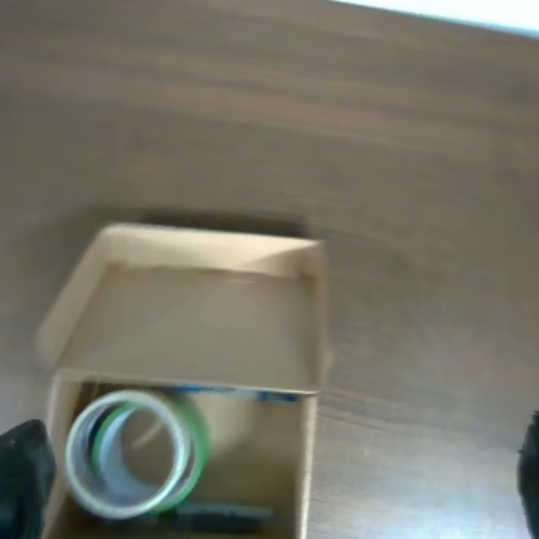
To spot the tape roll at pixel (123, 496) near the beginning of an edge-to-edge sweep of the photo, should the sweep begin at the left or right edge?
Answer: Left.
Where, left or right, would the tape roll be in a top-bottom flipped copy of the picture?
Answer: Left.
